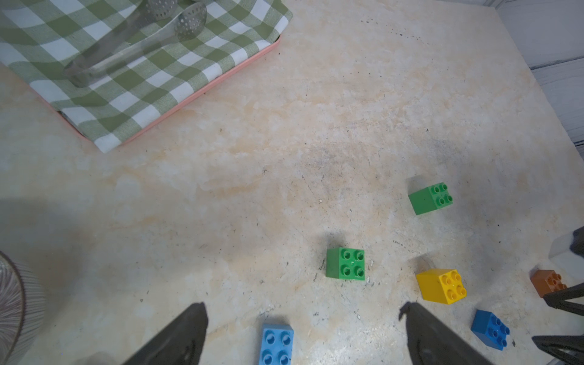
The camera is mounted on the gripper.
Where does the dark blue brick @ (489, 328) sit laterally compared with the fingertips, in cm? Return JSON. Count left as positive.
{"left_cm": -25.4}
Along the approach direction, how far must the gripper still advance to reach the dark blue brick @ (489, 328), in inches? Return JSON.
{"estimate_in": 4.0}
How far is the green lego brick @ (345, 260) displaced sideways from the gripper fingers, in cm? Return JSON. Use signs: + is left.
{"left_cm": -5.1}
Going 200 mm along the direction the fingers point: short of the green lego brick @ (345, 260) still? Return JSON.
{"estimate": false}
